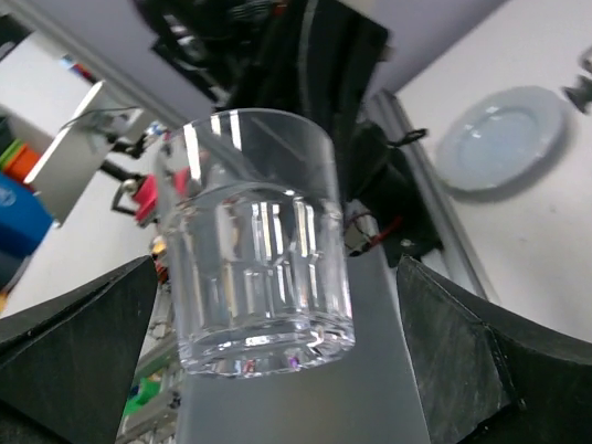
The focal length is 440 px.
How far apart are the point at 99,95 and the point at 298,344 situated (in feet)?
2.878

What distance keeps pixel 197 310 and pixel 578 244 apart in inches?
14.42

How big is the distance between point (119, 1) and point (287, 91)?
1.837 ft

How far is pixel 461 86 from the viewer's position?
627mm

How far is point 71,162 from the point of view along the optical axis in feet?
2.867

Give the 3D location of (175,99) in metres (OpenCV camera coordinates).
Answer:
(-0.213, -0.215, 0.755)

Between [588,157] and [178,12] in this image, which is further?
[588,157]

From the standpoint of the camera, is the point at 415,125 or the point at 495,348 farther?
the point at 415,125

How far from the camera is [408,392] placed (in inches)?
16.66

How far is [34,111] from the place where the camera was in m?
2.740

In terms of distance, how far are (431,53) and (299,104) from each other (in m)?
0.602

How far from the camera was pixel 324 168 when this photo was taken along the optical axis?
178mm

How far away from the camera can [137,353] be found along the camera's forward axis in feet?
0.433

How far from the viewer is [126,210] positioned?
186.2 cm

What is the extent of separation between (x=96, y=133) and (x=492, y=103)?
0.778 m

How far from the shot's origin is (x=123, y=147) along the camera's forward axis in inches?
52.46

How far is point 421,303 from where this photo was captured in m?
0.121

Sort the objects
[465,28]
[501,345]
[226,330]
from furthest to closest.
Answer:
[465,28] > [226,330] > [501,345]

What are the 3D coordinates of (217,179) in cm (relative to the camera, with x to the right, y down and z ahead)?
(-2.9, -1.5, 15.6)

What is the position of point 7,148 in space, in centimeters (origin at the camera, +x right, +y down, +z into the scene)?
(-172.4, -43.8, 253.3)

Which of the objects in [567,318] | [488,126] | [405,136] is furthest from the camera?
[405,136]

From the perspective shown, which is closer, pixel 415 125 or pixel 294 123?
pixel 294 123
